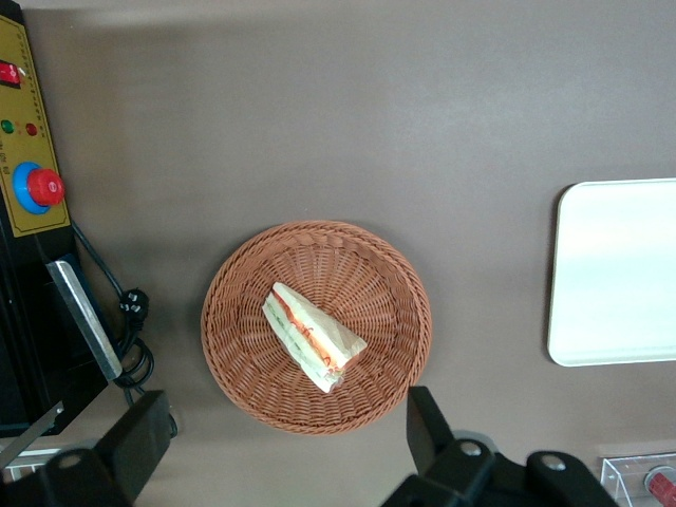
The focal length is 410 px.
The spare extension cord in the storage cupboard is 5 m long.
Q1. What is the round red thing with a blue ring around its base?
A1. A push button

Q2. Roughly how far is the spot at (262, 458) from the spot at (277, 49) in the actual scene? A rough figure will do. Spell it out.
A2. fifty-eight centimetres

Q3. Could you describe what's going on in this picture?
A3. A wedge-shaped sandwich sits in a round woven bowl on a plain grey surface, seen from above. To the left is a black machine with a yellow control panel and a coiled black cable, and a pale rectangular tray or board lies to the right. Dark gripper parts poke in along the bottom edge, near a clear container in the corner.

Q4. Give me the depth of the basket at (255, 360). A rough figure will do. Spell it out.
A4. fifty-seven centimetres

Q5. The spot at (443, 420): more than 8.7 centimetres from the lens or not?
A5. yes

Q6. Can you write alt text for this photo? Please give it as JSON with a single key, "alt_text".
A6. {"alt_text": "Overhead view of a sandwich wedge in a round brown wicker basket on a grey surface, between a black machine with a yellow panel and a pale rectangular tray."}

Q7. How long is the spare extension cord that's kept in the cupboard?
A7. 5 m

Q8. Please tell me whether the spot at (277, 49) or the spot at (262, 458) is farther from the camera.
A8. the spot at (262, 458)

